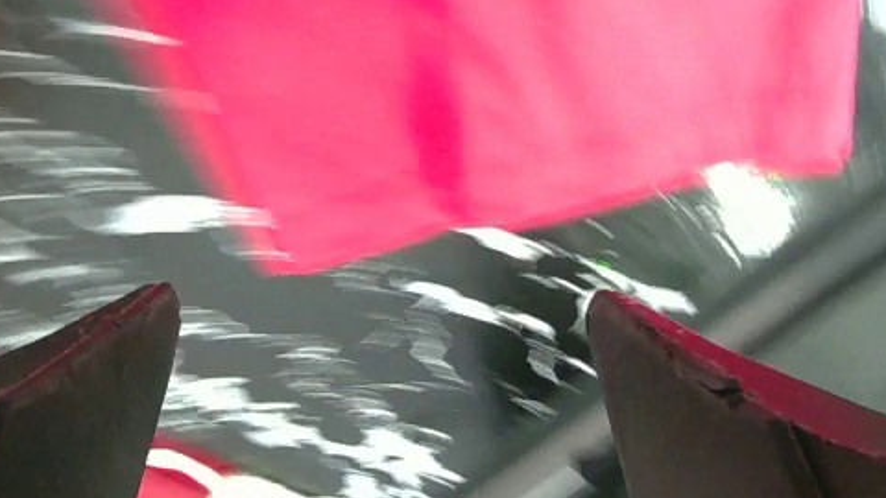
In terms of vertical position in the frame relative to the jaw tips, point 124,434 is further down.
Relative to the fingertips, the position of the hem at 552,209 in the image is higher.
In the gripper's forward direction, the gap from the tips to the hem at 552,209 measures 79 millimetres.
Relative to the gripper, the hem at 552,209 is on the right.
